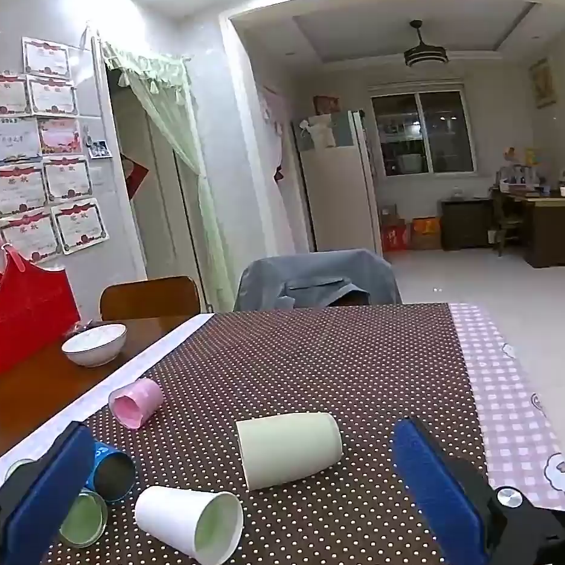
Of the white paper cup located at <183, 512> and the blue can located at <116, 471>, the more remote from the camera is the blue can.
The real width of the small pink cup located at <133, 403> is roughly 0.061 m.
